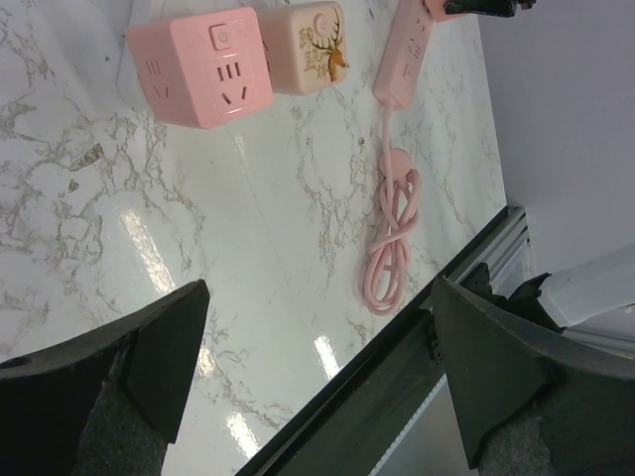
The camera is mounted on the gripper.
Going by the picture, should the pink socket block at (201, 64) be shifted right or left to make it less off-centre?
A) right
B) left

A)

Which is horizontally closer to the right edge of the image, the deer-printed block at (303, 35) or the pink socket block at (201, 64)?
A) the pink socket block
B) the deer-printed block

B)

